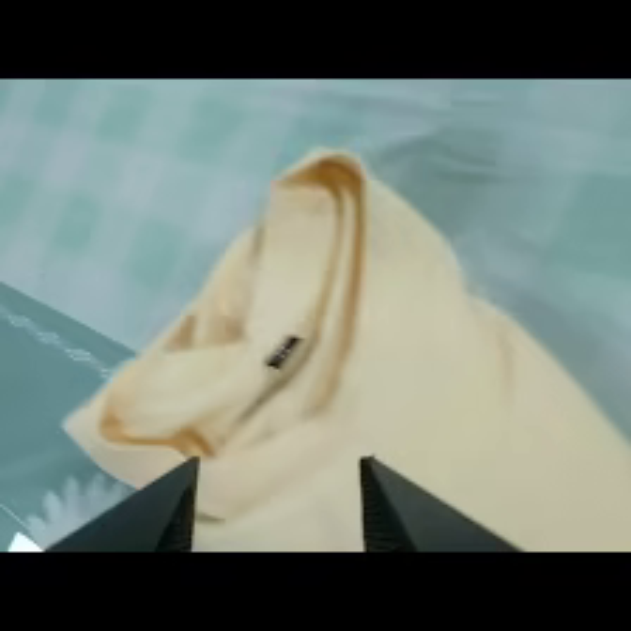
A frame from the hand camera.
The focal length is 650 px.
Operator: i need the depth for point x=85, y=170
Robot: 460 mm
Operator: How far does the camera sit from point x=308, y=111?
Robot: 359 mm
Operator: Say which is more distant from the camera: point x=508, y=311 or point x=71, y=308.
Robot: Point x=71, y=308
